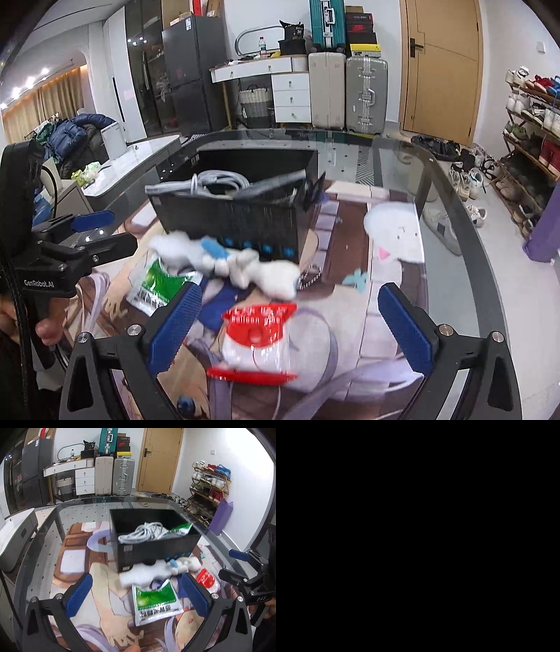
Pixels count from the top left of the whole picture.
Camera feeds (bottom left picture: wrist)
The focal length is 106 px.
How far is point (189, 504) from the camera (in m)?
1.732
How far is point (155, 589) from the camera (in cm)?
17.5
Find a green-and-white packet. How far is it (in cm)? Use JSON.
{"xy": [179, 530], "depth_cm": 19.4}
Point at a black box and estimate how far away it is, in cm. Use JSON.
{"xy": [155, 547], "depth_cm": 17.1}
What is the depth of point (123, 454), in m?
1.321
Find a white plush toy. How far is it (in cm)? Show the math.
Location: (155, 572)
Endpoints: (157, 559), (162, 580)
Size in the image = √((162 − 157)² + (580 − 559)²) = 22 px
Physical size ≈ 3.9 cm
Distance from the camera = focal length × physical size / size in the image = 106 × 3.9 / 22 = 18.8 cm
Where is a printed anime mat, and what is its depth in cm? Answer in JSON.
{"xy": [74, 566], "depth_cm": 18.4}
